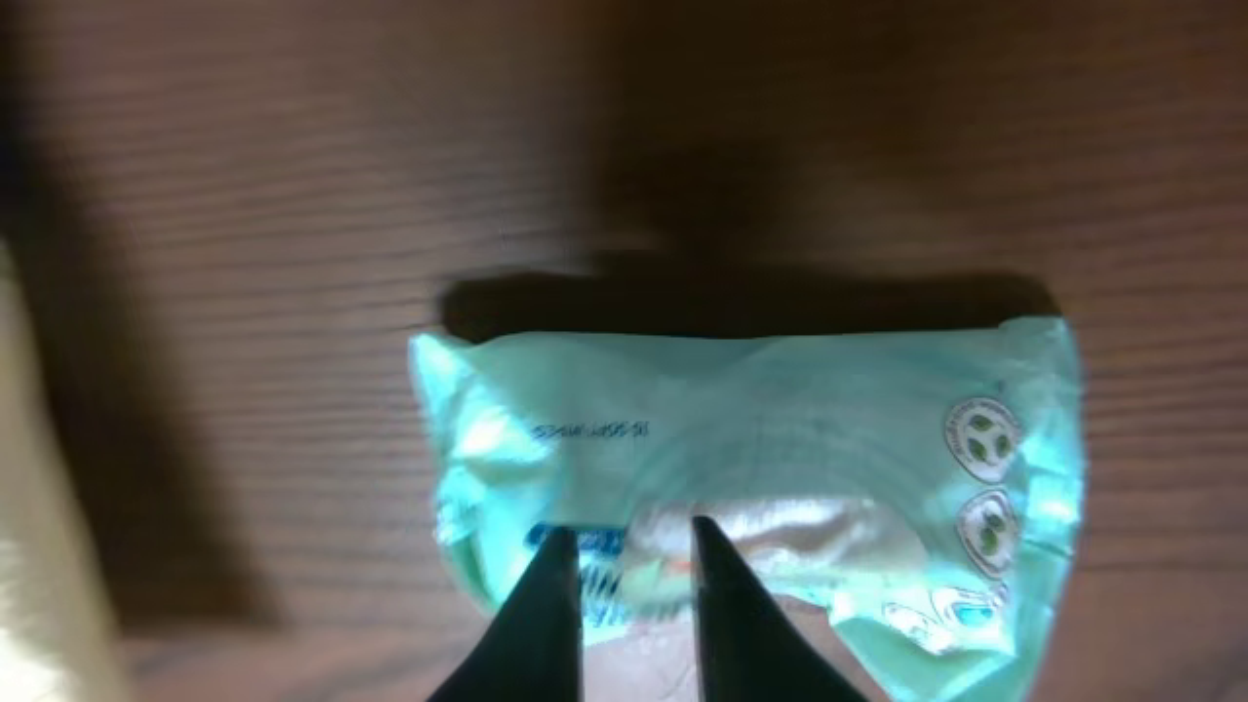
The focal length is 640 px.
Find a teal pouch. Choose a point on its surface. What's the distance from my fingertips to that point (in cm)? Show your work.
Where the fingertips would meet: at (617, 580), depth ≈ 9.5 cm
Teal pouch: at (872, 451), depth ≈ 10.1 cm
Ahead = object depth - fingertip depth = 10.1 - 9.5 = 0.6 cm
Right of the fingertips ≈ 4.1 cm
Down from the fingertips ≈ -1.8 cm
Total distance = √(ahead² + right² + down²) = √(0.6² + 4.1² + (-1.8)²) = 4.5 cm
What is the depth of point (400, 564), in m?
0.15
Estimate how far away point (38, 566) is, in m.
0.11
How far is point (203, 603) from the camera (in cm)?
15.8
